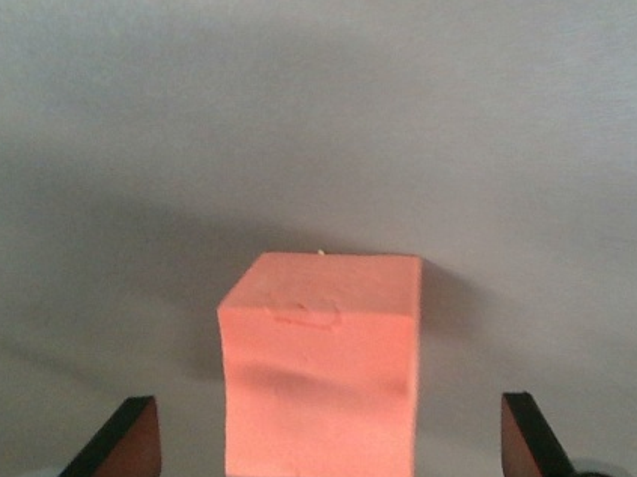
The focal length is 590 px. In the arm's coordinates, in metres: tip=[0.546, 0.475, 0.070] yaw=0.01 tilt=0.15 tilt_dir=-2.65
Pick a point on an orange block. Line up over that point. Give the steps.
Orange block: at (323, 372)
Where the gripper would land: (339, 381)
Error right in the image ≈ -0.005 m
Error up in the image ≈ 0.002 m
Image right, in the arm's axes = (cos(yaw), sin(yaw)) = (cos(0.01), sin(0.01)) = (1.000, 0.010)
Image up, in the arm's axes = (-sin(yaw), cos(yaw)) = (-0.010, 1.000)
Move = error right * image right + error up * image up = -0.005 * (1.000, 0.010) + 0.002 * (-0.010, 1.000) = (-0.005, 0.002) m
Target = tip + move = (0.546, 0.475) + (-0.005, 0.002) = (0.541, 0.477) m
Distance to move = sqrt((-0.005)^2 + 0.002^2) = 0.005 m
Already lined up (within 0.02 m)? 0.005 < 0.02, so yes
